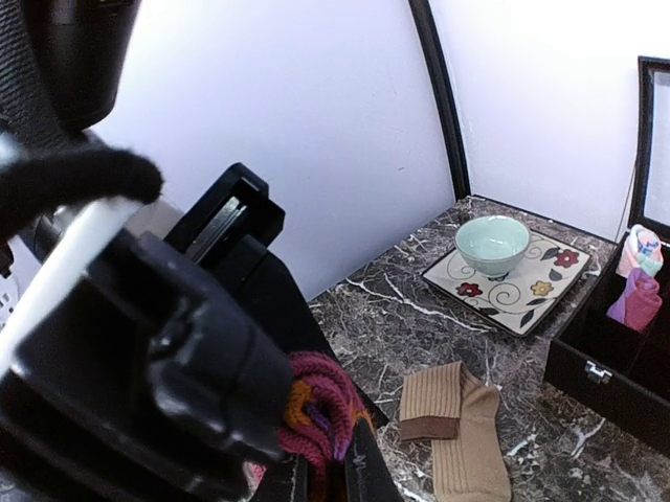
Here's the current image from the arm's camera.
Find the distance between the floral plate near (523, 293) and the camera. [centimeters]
46.4
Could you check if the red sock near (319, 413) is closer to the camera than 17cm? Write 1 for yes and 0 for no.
1
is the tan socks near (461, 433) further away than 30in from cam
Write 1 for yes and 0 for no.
0
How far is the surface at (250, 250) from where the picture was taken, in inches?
4.2
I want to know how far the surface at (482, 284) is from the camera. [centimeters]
50.9
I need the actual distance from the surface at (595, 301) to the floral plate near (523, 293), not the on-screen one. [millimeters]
120
